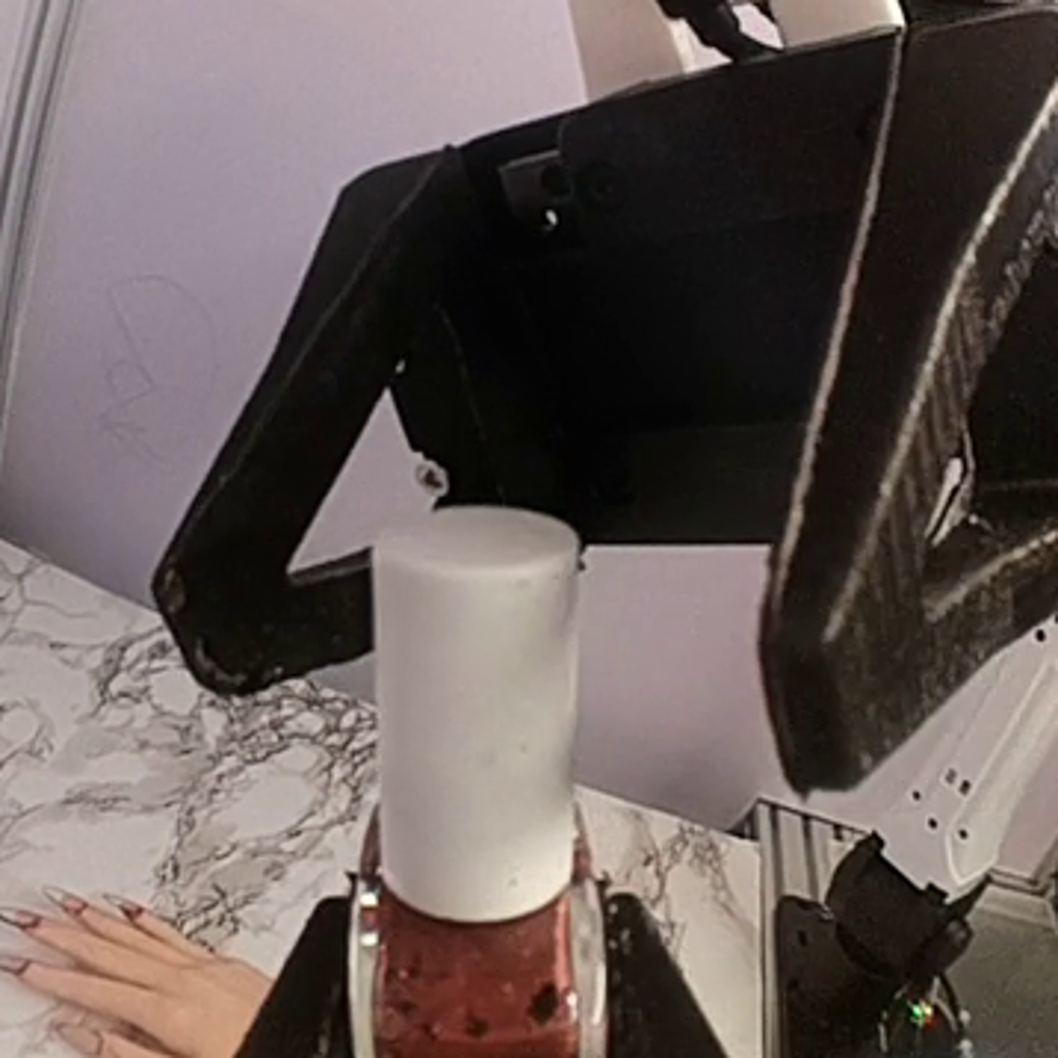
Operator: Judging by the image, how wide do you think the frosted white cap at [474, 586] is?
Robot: 1.5 cm
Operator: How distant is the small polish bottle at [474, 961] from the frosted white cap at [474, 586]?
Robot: 3.1 cm
